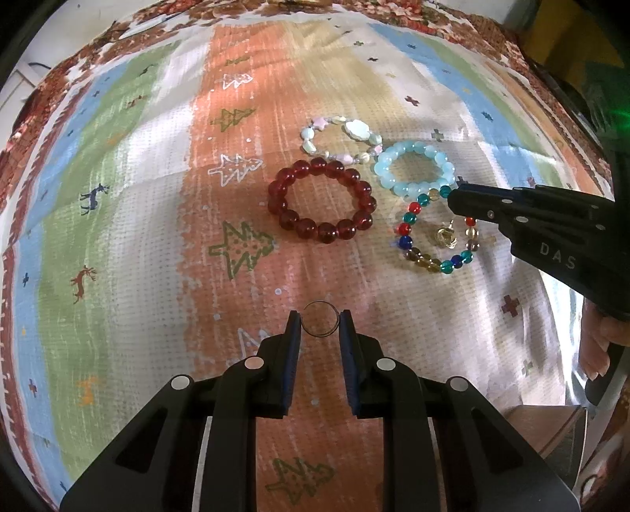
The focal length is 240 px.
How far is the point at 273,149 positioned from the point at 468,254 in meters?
0.164

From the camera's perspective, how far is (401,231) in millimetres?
158

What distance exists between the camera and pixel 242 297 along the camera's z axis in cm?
13.5

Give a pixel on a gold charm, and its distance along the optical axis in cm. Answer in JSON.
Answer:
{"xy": [445, 236], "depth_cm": 16.4}

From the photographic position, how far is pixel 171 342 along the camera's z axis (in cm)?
11.8

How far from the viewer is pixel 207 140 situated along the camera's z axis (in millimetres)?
173

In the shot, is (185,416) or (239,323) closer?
(185,416)

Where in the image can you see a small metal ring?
[321,318]

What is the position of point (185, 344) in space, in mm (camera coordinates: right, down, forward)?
(-77, 49, 119)

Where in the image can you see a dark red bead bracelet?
(321, 199)

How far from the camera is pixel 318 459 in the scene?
106 mm

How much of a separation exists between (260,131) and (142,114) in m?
0.161

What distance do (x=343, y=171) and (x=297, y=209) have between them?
0.048 meters

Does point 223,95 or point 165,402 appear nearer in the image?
point 165,402

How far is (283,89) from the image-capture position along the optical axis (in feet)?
0.667

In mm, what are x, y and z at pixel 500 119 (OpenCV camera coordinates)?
(277, -214, 245)

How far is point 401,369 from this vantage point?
7.3 centimetres

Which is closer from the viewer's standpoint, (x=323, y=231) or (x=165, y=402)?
(x=165, y=402)

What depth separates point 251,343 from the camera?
126mm

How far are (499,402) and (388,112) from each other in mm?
276

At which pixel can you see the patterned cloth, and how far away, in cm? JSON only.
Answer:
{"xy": [165, 220], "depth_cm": 14.4}
